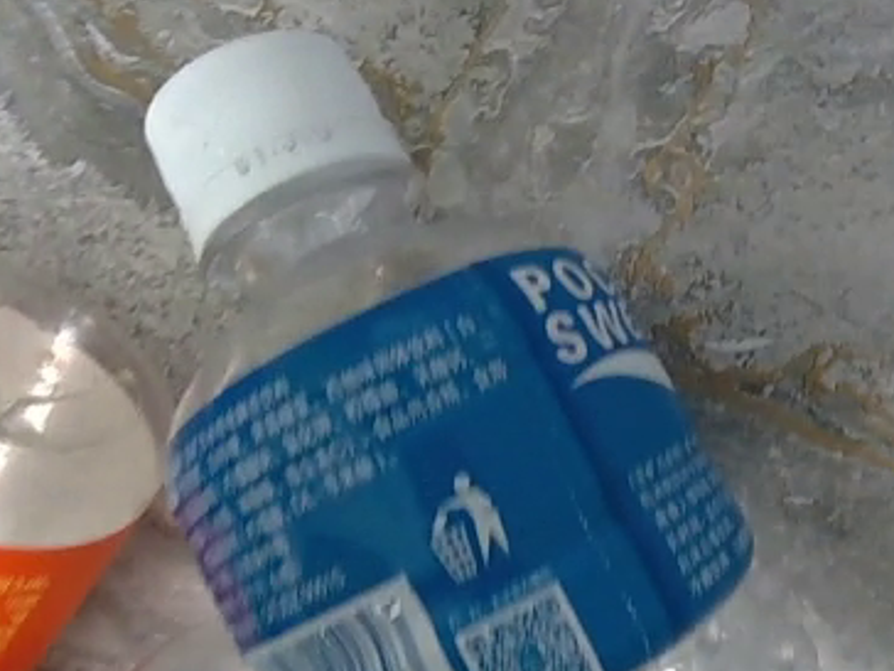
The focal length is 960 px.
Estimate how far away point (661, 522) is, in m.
0.104
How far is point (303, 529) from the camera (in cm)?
9.8
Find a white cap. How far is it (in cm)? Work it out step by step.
Position in the image: (271, 106)
Edges: (160, 170), (366, 89)
Size in the image = √((366 - 160)² + (170 - 89)²) = 221 px
Real size ≈ 2.8 cm
Depth = focal length × real size / size in the image = 960 × 2.8 / 221 = 12.2 cm
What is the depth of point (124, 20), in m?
0.170
